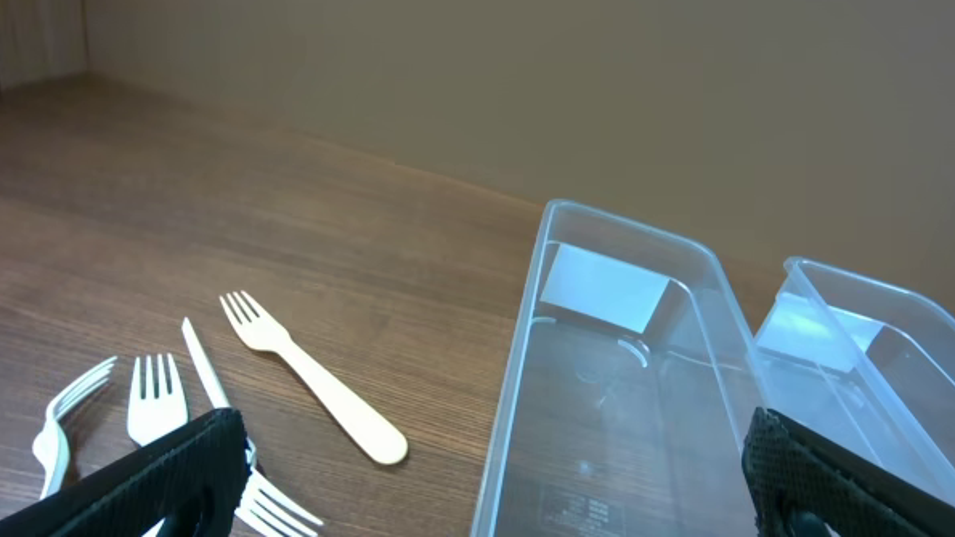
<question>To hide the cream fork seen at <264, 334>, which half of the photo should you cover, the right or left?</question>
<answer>left</answer>
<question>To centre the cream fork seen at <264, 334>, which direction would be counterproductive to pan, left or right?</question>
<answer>right</answer>
